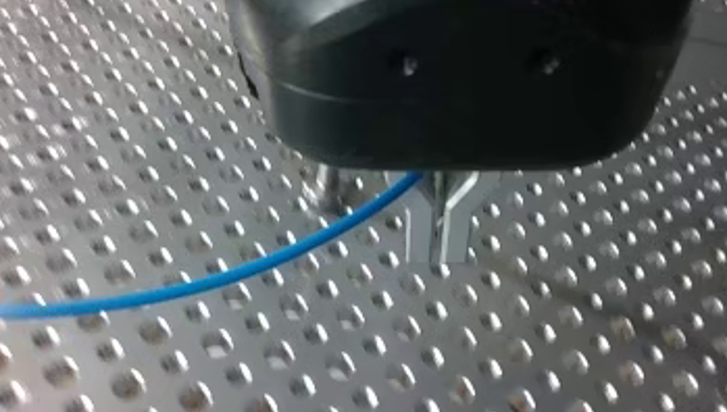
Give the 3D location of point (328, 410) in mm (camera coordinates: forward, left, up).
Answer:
(195, 11, -63)

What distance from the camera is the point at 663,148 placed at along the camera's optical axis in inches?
12.68

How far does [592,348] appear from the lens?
0.734ft

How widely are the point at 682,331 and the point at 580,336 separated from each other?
0.140ft

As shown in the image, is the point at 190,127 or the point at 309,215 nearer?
the point at 309,215

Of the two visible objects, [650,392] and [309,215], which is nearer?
[650,392]

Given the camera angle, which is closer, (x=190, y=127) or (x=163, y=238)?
(x=163, y=238)

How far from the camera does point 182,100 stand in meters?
0.294

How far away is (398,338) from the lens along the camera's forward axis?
0.216m

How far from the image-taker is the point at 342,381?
0.661ft

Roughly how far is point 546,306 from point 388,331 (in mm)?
63

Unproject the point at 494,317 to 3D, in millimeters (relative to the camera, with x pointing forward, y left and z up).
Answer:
(228, -48, -41)

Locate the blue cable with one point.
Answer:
[201,286]

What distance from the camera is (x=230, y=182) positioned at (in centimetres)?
26.0

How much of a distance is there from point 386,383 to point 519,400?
44 mm

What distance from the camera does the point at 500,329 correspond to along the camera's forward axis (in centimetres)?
22.4

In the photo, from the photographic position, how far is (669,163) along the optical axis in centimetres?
31.2

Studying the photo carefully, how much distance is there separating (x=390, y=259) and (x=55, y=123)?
151 millimetres
